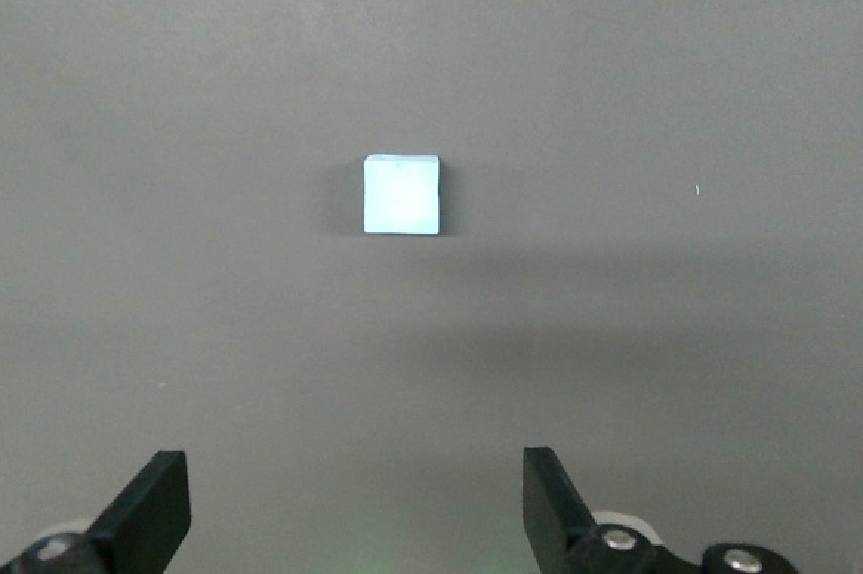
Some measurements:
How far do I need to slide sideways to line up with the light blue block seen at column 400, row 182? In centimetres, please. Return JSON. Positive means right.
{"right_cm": 1.5}
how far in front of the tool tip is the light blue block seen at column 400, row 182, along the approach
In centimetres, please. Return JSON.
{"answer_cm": 32.3}
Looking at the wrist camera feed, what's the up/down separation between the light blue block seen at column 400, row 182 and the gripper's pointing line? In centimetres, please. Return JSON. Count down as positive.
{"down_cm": -10.7}
